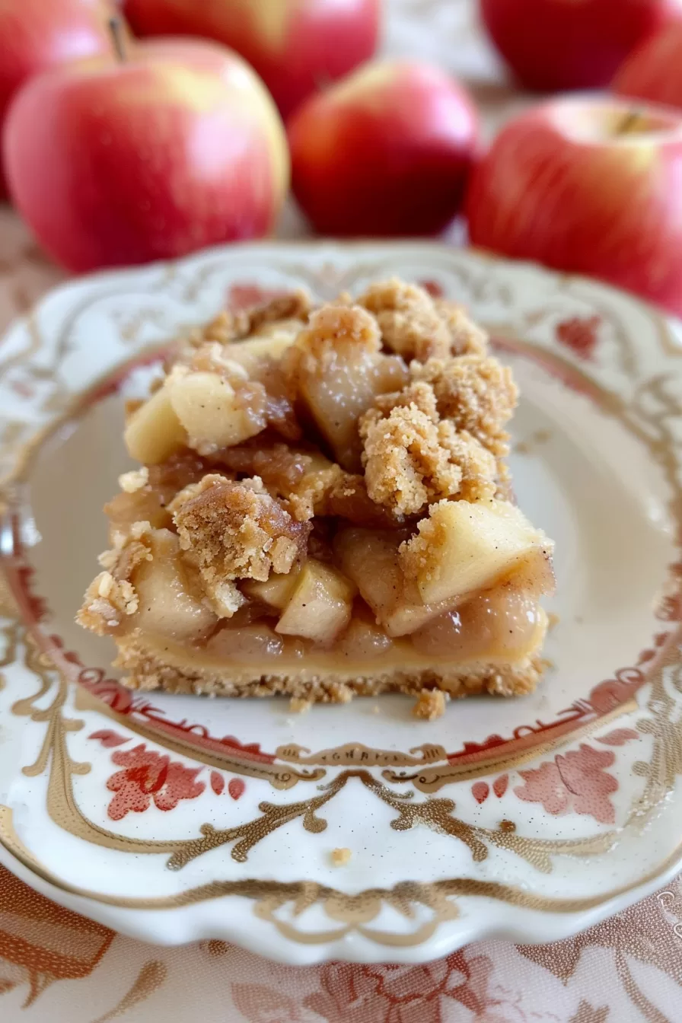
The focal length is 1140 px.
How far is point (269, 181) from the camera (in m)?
0.344
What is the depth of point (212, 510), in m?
0.217
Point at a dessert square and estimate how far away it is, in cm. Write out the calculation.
Position in the image: (327, 513)
Edge pixels: (103, 565), (507, 467)
Apparent size = sqrt((507 - 103)^2 + (565 - 467)^2) = 416 px
Physical size: about 8.3 cm
Depth = focal length * physical size / apparent size = 1140 * 8.3 / 416 = 22.7 cm
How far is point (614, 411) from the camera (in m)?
0.276
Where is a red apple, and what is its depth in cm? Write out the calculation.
Position in the image: (384, 151)
Edge pixels: (297, 198), (471, 103)
Apparent size = sqrt((471 - 297)^2 + (198 - 103)^2) = 198 px
Physical size: about 6.2 cm
Depth = focal length * physical size / apparent size = 1140 * 6.2 / 198 = 35.7 cm
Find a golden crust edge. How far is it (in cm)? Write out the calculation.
Position in the image: (329, 683)
Edge pixels: (127, 677), (538, 680)
Apparent size = sqrt((538 - 127)^2 + (680 - 677)^2) = 411 px
Physical size: about 8.2 cm
Depth = focal length * physical size / apparent size = 1140 * 8.2 / 411 = 22.7 cm
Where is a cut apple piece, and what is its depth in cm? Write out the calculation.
Position in the image: (468, 547)
Edge pixels: (403, 568), (533, 526)
Apparent size = sqrt((533 - 403)^2 + (568 - 526)^2) = 137 px
Physical size: about 2.6 cm
Depth = focal length * physical size / apparent size = 1140 * 2.6 / 137 = 21.6 cm
